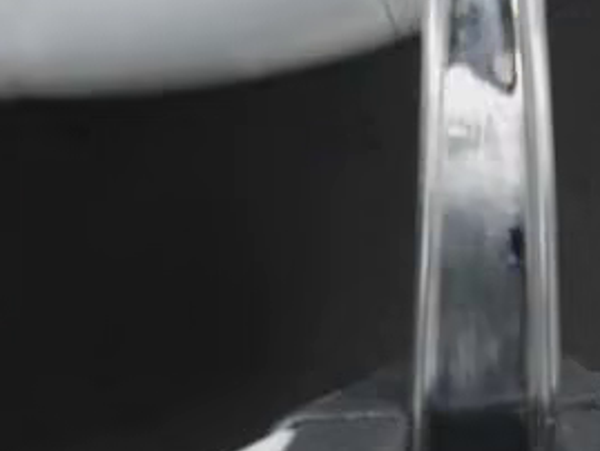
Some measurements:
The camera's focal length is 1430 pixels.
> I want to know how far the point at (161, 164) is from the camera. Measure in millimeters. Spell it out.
One hundred ninety-eight millimetres.
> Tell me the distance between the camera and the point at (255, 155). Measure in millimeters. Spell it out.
Two hundred one millimetres.
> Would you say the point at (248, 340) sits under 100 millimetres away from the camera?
No.
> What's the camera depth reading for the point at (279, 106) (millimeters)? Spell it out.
Two hundred two millimetres.
